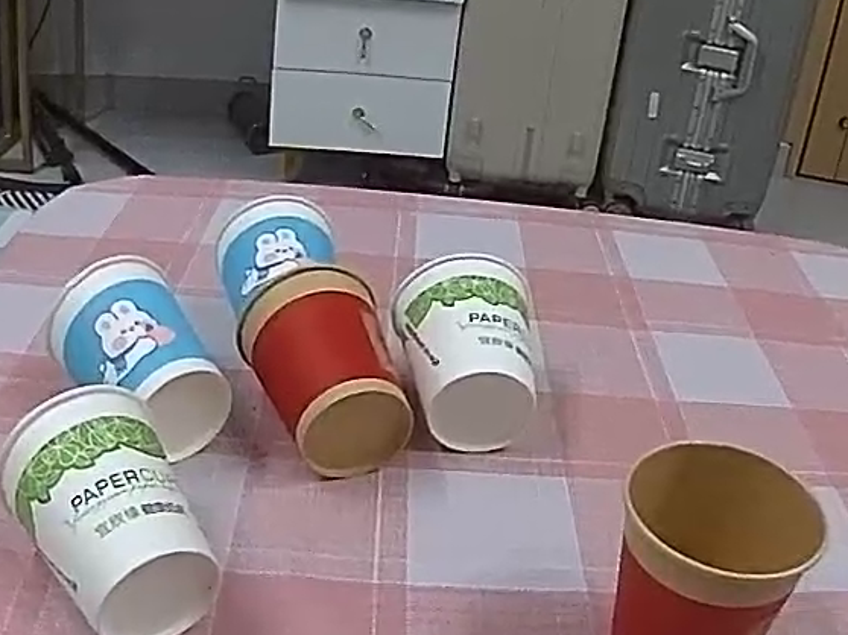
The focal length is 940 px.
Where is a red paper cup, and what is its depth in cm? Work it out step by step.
Pixel: (724, 529)
Edge pixels: (619, 568), (794, 588)
Apparent size = √((794 − 619)² + (588 − 568)²) = 176 px
Real size ≈ 6.1 cm
Distance from the camera = focal length × real size / apparent size = 940 × 6.1 / 176 = 32.6 cm
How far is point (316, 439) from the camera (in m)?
0.410
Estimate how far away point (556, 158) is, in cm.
181.8
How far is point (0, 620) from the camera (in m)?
0.319
